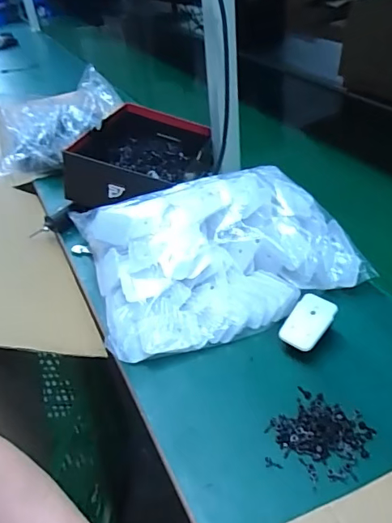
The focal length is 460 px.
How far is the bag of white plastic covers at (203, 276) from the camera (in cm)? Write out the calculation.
Endpoints: (106, 342), (373, 270)
True size ≈ 38.1 cm
Size in pixels = √((373 - 106)² + (342 - 270)²) = 277 px
Depth = focal length · true size / size in pixels = 460 · 38.1 / 277 = 63.3 cm
